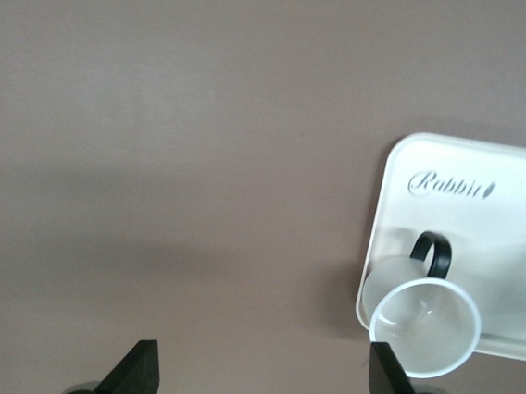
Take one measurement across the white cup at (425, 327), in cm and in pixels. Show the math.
True span ≈ 11.9 cm
Edge pixels: (394, 257), (445, 373)
Apparent span = √((445 − 394)² + (373 − 257)²) = 127 px
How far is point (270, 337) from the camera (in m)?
0.422
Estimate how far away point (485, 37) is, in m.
0.341
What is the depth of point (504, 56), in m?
0.343
